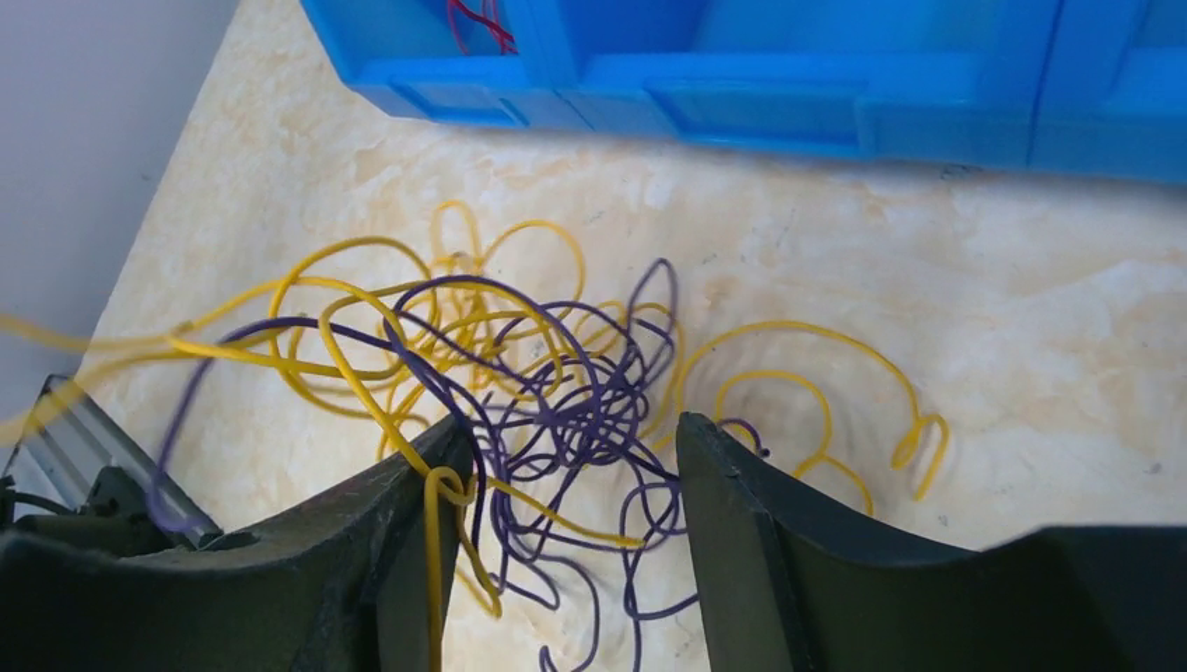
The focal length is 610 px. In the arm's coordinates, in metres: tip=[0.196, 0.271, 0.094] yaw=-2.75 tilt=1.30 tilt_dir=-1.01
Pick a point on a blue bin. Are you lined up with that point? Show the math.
Blue bin: at (983, 83)
Going straight down, the gripper lands at: (705, 472)
Error right in the picture ≈ 0.102 m
Error up in the picture ≈ 0.074 m
Picture right, in the arm's axes = (cos(yaw), sin(yaw)) = (cos(-2.75), sin(-2.75)) = (-0.924, -0.382)
Picture up, in the arm's axes = (-sin(yaw), cos(yaw)) = (0.382, -0.924)
Move = error right × picture right + error up × picture up = 0.102 × (-0.924, -0.382) + 0.074 × (0.382, -0.924) = (-0.066, -0.107) m
New position = tip + move = (0.196, 0.271) + (-0.066, -0.107) = (0.130, 0.164) m
Distance to move = √((-0.066)² + (-0.107)²) = 0.126 m
Lined up (within 0.02 m)? 0.126 ≥ 0.02, so no
